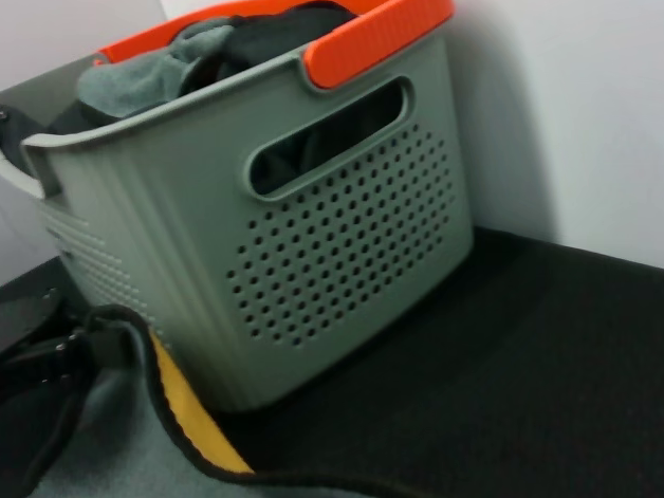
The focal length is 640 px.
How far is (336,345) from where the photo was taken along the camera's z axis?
0.41 meters

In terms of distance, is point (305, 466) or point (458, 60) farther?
point (458, 60)

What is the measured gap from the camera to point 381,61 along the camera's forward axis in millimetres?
362

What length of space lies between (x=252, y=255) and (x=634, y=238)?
24.6 cm

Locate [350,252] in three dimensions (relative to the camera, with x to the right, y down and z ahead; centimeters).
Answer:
(1.1, 0.2, 39.6)

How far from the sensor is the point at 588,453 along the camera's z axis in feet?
1.02

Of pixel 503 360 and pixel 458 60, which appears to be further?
pixel 458 60

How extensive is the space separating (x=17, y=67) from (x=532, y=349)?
1.924ft

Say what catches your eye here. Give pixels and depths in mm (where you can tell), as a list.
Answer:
- orange handle [375,31]: 350 mm
- towel [112,450]
- storage box [344,260]: 395 mm
- tablecloth [523,365]: 372 mm

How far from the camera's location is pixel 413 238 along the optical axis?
0.43m

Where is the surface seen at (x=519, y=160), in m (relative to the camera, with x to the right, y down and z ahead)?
(0.132, -0.063, 0.452)

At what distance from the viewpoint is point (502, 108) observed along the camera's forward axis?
17.36 inches

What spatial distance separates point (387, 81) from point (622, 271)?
0.656 feet

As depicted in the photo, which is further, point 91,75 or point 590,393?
point 91,75

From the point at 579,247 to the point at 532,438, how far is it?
175 millimetres

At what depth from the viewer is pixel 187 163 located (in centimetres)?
32.1

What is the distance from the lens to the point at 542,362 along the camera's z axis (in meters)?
0.37

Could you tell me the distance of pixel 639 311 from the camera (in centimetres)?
38.5
